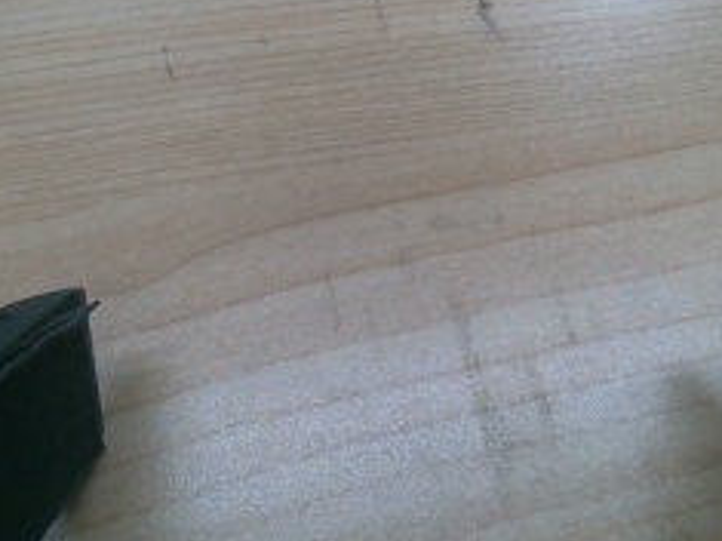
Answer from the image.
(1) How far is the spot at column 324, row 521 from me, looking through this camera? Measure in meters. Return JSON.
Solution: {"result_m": 0.094}
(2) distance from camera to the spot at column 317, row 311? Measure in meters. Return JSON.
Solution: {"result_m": 0.108}
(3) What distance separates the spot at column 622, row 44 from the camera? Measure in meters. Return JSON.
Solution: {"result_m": 0.134}
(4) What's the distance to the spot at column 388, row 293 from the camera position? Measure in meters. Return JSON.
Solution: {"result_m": 0.110}
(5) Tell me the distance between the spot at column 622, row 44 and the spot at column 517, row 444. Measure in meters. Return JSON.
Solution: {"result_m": 0.084}
